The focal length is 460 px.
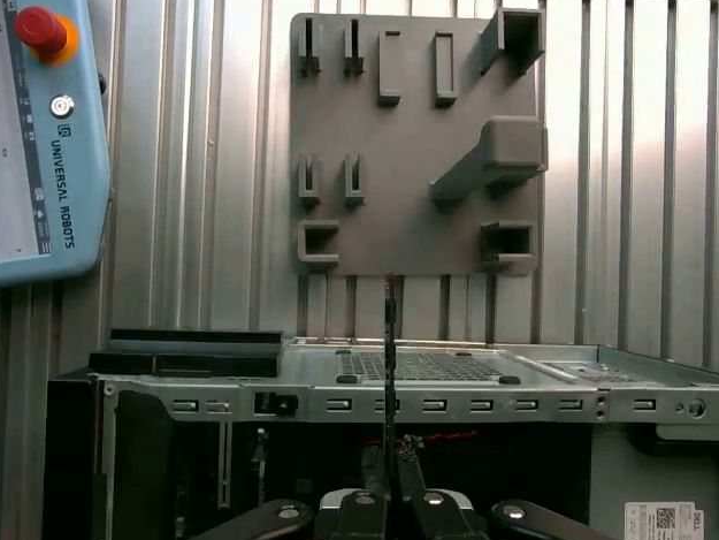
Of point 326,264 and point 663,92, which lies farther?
point 663,92

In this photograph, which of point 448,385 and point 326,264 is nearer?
point 448,385

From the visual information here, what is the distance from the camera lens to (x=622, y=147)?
1.298 feet

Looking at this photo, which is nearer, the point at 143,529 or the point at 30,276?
the point at 143,529

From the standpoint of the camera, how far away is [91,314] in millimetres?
362

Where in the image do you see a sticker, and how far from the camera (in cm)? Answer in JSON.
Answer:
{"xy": [663, 525], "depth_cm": 22.9}

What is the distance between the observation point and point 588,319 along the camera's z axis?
38.9 cm

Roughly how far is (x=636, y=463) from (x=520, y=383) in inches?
3.00

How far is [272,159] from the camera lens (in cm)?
37.5

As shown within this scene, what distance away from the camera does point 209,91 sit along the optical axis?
1.227 feet

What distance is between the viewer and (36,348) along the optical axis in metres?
0.357

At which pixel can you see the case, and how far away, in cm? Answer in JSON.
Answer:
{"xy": [453, 402], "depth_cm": 20.9}

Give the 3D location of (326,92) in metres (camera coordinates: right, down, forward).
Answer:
(-0.027, -0.145, 0.374)

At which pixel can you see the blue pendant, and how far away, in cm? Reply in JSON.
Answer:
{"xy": [45, 156], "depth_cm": 32.7}

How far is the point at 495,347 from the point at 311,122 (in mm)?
237

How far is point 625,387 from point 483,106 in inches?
10.04

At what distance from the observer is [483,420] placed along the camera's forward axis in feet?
0.691

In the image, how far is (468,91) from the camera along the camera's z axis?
0.381 m

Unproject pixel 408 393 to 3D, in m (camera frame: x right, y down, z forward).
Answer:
(0.023, 0.056, 0.208)

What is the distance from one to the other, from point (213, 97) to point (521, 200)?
0.884ft
